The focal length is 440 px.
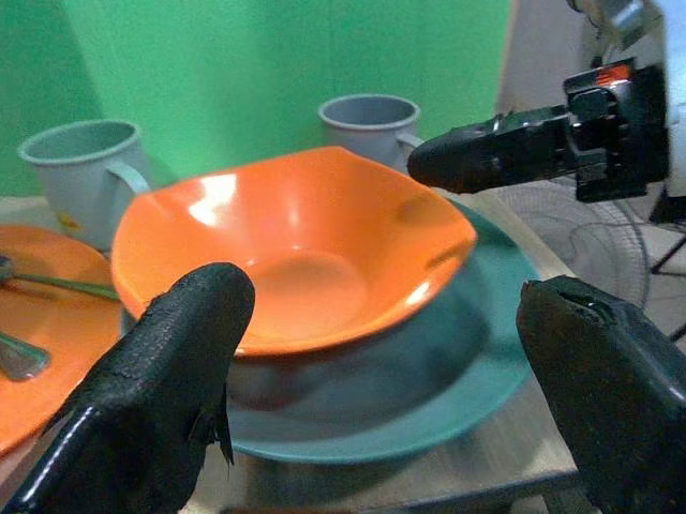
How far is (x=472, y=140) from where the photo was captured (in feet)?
0.63

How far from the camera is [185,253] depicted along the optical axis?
0.866ft

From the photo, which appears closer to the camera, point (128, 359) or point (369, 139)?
point (128, 359)

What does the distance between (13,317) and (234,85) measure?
25.4 centimetres

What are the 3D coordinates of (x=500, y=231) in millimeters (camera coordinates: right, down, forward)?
(99, -18, 283)

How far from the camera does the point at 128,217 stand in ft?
0.81

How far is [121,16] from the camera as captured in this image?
350 mm

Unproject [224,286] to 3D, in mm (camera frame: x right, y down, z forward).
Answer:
(-24, 5, 84)

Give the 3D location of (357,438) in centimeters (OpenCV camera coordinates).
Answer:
(0.4, 7.2, 17.6)

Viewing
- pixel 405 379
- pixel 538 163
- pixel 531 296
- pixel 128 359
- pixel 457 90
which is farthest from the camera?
pixel 457 90

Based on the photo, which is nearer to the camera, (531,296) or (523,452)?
(531,296)

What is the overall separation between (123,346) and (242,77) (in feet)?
1.24

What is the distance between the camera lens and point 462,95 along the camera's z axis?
43.7cm

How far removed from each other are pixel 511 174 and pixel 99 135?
32.9 cm

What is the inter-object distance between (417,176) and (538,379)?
15.2 cm

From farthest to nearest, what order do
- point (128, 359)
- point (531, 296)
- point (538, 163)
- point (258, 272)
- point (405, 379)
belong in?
point (258, 272), point (405, 379), point (538, 163), point (531, 296), point (128, 359)

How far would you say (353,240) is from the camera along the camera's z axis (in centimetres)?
29.6

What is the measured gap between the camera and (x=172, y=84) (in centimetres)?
38.6

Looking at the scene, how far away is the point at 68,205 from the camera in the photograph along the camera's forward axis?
309 mm

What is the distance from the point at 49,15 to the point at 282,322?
31.8 cm

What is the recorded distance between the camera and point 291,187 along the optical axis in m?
0.31

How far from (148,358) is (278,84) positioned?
0.38 metres

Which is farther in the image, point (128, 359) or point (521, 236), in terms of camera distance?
point (521, 236)
